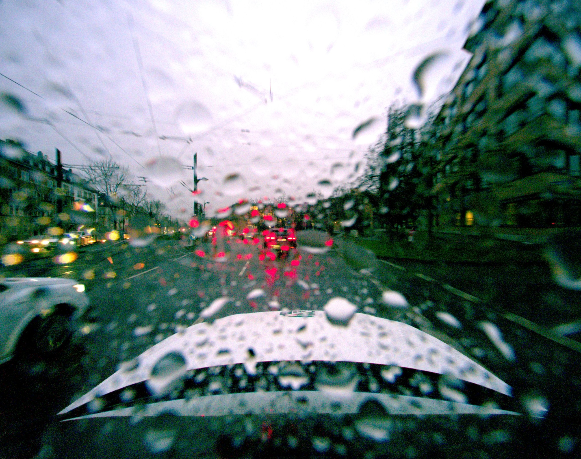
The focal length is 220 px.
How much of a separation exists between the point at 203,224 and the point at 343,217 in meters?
22.6

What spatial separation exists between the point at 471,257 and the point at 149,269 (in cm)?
1353

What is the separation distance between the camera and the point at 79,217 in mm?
18216

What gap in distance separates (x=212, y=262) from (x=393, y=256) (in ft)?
48.9

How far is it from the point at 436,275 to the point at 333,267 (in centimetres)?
322

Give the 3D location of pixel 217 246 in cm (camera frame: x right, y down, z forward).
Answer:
(-689, 163, 1942)

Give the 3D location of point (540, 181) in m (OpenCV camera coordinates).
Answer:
(15.69, -2.93, 13.85)

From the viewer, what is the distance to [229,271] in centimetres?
779

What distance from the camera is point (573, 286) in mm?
4991

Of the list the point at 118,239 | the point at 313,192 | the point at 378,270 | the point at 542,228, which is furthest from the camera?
the point at 118,239

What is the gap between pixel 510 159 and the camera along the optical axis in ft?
37.3

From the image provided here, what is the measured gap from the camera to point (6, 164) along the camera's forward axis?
1542 inches

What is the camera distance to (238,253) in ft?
43.8

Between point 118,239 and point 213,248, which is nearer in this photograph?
point 213,248

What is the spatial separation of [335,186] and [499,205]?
22.7 meters

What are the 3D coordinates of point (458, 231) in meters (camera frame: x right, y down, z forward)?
(20.66, 0.39, 27.31)

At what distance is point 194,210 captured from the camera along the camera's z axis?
61.7 feet

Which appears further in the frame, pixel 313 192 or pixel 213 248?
pixel 313 192

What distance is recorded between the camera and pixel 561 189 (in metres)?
14.5

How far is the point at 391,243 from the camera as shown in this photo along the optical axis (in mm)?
17126

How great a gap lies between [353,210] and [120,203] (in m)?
33.7

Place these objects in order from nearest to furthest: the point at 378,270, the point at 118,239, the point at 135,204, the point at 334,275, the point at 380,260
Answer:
the point at 334,275, the point at 378,270, the point at 380,260, the point at 118,239, the point at 135,204
